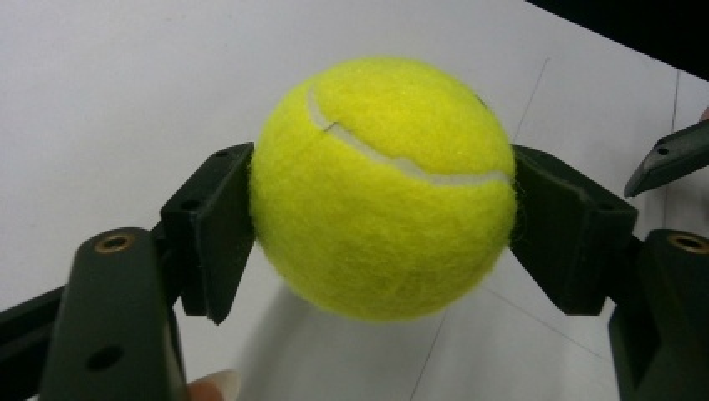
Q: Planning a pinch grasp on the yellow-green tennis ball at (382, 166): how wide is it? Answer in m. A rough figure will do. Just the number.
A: 0.06
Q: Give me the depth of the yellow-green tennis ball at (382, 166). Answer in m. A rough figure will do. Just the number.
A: 0.07
